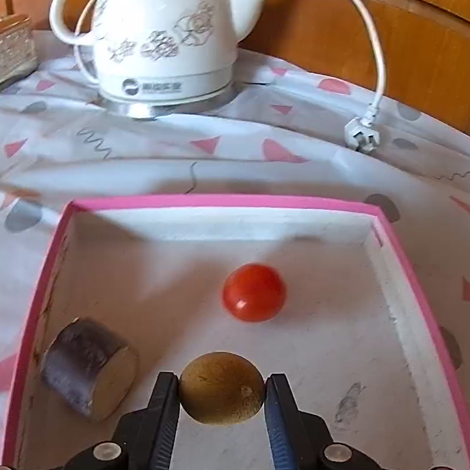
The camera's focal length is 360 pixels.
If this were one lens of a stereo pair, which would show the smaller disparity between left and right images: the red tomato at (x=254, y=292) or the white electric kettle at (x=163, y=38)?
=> the white electric kettle
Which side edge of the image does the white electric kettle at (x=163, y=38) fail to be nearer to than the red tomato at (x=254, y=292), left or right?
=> right
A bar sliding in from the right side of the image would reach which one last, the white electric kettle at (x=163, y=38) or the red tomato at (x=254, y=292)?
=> the white electric kettle
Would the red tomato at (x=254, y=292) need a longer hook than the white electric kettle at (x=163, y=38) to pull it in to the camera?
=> no
